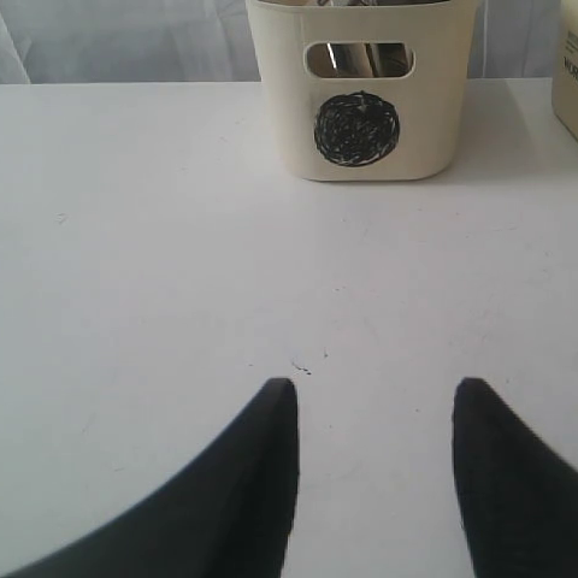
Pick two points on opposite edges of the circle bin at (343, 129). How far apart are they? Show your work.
Actual size ≈ 15.4 cm
Edge pixels: (265, 90), (464, 90)
Size in pixels = 464 - 265 = 199 px
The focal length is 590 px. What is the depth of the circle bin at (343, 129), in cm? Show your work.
Distance = focal length × actual size / size in pixels = 590 × 15.4 / 199 = 45.7 cm
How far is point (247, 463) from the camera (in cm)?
8.4
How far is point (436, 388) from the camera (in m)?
0.319
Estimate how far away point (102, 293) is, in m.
0.390
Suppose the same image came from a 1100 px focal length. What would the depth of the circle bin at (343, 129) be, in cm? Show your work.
Distance = focal length × actual size / size in pixels = 1100 × 15.4 / 199 = 85.1 cm
